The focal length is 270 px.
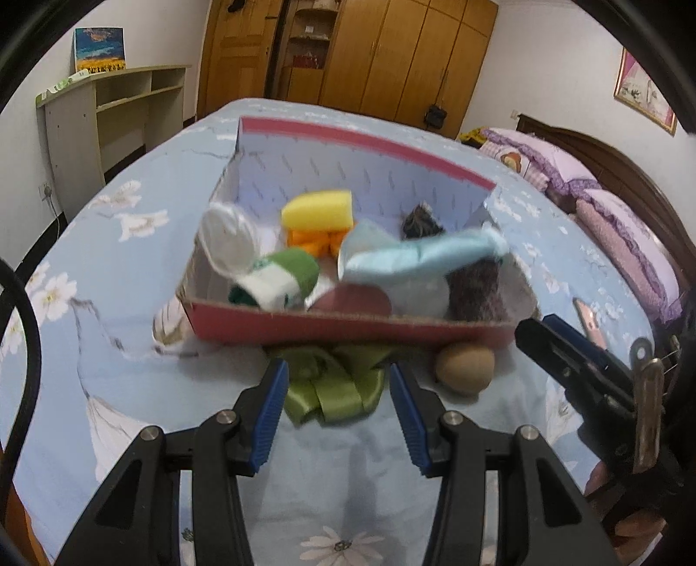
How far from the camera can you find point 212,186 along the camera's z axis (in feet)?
0.918

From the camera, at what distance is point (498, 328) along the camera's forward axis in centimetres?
17.1

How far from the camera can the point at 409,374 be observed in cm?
10.4

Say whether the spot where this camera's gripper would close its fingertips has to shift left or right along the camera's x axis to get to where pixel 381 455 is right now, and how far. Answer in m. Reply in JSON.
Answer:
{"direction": "right", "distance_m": 0.028}

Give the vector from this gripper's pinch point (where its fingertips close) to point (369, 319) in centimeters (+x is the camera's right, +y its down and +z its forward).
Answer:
(1.8, -2.3, 1.1)

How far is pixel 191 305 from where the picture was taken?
12.6 cm

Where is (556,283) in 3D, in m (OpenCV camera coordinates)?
(0.351, -0.023, 0.317)

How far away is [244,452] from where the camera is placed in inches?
2.61

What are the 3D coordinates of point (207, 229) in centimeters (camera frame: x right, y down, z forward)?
(-7.3, -3.9, 13.5)

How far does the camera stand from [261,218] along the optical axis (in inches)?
9.41

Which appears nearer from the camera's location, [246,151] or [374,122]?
[246,151]

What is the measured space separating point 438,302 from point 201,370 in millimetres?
168

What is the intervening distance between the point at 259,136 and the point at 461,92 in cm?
316.0

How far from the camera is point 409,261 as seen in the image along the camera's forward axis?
0.147 metres

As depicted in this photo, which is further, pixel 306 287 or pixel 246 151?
pixel 246 151

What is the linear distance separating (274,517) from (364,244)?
0.557 ft

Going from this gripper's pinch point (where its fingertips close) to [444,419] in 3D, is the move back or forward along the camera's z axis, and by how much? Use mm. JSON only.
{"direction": "back", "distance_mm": 57}

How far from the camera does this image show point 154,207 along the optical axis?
0.753ft

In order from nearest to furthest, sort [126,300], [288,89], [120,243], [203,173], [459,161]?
[126,300] → [120,243] → [203,173] → [459,161] → [288,89]

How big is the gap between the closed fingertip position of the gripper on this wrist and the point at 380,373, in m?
0.038

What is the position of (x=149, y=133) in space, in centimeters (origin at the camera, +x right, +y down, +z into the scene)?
(-144.6, -127.3, 138.1)

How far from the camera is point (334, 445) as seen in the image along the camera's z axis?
141mm

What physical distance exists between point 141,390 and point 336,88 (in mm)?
2864

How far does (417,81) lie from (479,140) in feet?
3.452

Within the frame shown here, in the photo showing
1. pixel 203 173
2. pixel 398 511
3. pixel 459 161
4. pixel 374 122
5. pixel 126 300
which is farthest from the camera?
pixel 374 122

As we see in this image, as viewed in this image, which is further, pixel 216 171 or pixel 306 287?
pixel 216 171

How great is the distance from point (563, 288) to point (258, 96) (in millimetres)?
3169
